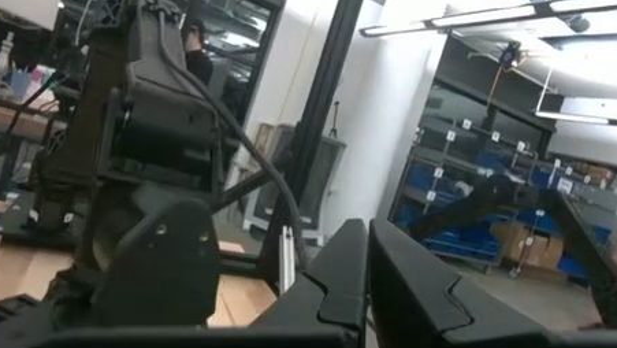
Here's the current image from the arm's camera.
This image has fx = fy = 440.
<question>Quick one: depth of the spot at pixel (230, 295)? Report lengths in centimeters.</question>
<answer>71.3 centimeters.</answer>
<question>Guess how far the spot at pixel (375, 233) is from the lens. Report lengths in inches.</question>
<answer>3.7 inches.</answer>
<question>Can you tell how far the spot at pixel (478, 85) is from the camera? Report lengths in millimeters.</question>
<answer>4803 millimeters.</answer>
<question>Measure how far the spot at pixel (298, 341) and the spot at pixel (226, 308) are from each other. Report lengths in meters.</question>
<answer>0.662 meters.</answer>
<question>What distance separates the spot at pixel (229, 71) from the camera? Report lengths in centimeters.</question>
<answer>459.2 centimeters.</answer>
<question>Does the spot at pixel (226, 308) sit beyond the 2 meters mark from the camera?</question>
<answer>No.</answer>
